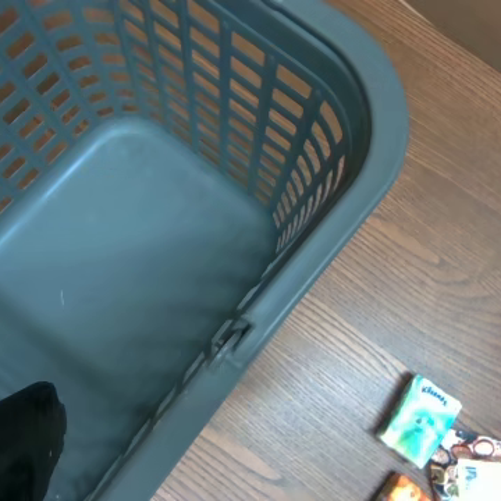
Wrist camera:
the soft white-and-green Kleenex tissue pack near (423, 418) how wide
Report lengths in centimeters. approximately 5.4 cm
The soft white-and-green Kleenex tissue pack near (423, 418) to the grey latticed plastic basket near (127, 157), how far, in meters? approximately 0.398 m
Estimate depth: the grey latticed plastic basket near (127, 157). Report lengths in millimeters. approximately 466 mm
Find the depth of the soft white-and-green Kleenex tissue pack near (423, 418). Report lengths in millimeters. approximately 445 mm
